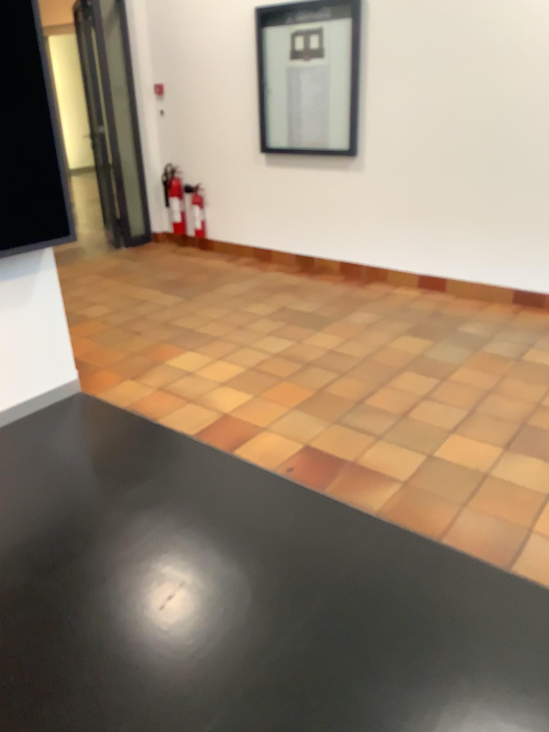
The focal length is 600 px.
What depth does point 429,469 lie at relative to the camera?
2.56 meters

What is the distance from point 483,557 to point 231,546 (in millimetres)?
873

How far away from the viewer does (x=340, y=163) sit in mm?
4977

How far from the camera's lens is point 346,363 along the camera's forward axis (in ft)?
11.7

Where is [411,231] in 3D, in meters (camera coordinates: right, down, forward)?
(1.10, -1.00, 4.80)

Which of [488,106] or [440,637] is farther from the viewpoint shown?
[488,106]

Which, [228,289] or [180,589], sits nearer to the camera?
[180,589]

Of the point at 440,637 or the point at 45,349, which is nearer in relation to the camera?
the point at 440,637

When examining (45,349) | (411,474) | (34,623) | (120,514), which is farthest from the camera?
(45,349)

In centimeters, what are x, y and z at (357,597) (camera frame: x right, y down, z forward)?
(27, 76, 192)

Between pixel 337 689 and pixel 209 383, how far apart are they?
6.42ft

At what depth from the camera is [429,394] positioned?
3.18 meters

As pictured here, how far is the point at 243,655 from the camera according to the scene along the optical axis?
174cm

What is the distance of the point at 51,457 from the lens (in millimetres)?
2699

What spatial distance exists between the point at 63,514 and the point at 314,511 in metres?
0.97

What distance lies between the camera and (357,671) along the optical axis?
1.68m

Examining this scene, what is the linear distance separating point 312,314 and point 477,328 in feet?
3.72

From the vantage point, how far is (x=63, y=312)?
4.41 m

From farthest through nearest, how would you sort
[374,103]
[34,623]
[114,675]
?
1. [374,103]
2. [34,623]
3. [114,675]

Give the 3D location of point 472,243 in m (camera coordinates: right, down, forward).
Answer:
(1.49, -0.86, 4.53)

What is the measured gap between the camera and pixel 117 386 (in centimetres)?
334

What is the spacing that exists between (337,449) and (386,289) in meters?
2.40

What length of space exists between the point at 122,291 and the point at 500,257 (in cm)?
291
